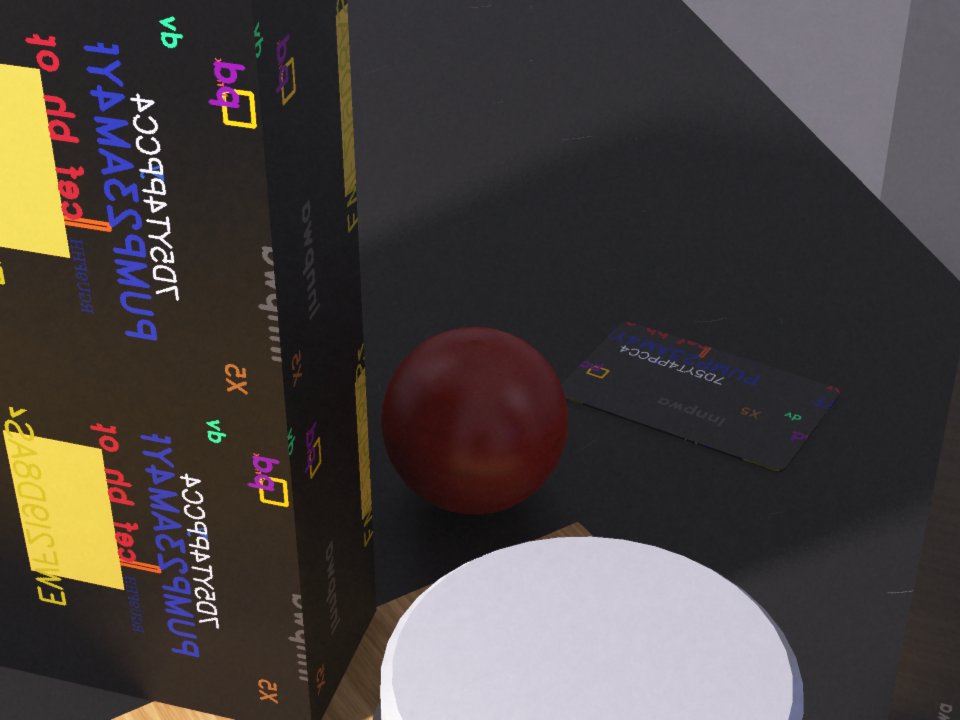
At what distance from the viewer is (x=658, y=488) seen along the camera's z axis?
54.5 centimetres

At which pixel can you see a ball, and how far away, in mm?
[474,420], 497 mm

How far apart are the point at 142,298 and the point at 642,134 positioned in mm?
404

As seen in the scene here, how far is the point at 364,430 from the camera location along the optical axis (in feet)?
1.494

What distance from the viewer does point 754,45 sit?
8.975 feet

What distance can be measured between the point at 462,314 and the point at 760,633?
0.350m

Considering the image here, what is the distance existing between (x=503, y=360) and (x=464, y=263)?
0.160 m

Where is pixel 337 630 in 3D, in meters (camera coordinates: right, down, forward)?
(-0.039, 0.074, 0.461)

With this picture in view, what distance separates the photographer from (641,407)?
580mm

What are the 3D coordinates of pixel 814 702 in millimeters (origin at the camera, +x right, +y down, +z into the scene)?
(93, 95, 467)

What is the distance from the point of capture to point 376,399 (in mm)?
585

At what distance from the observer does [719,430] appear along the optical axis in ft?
1.867

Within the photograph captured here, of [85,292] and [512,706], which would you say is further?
[85,292]

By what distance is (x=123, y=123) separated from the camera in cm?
36.0

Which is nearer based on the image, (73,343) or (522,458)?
(73,343)

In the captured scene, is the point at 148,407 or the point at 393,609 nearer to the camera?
the point at 148,407

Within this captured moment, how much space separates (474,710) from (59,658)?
0.744 feet

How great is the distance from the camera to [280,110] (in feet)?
1.177
